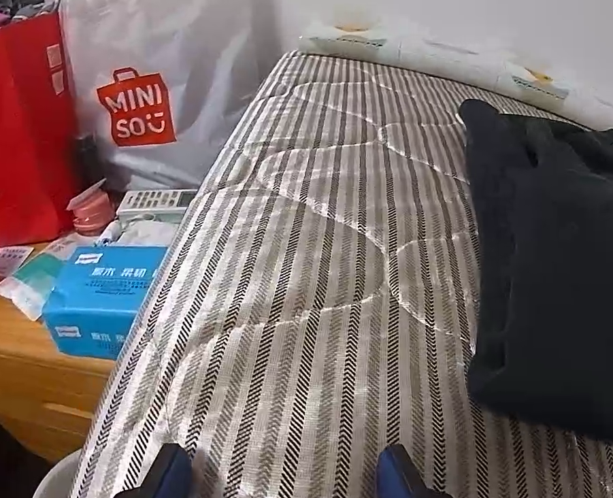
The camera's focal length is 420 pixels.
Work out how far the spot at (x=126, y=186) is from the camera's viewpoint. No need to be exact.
0.49 metres.
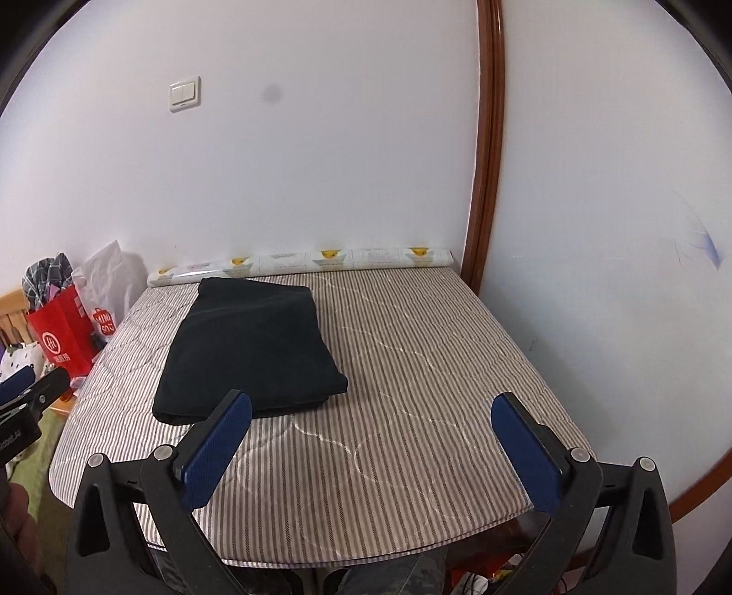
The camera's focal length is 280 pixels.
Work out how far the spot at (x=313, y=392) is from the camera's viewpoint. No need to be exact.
0.33 metres.
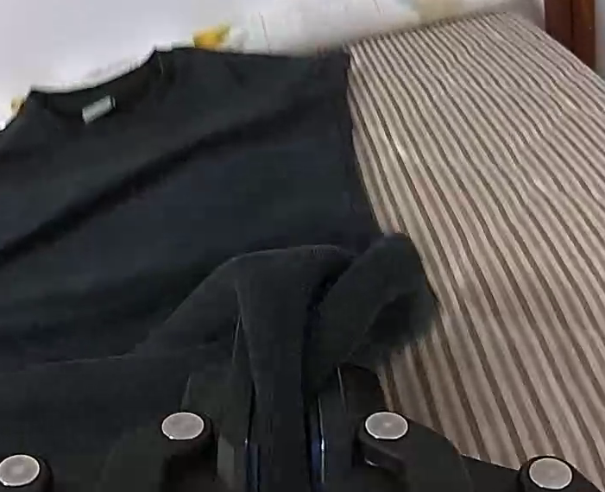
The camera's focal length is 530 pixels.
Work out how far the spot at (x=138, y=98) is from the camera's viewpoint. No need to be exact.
0.52 metres.
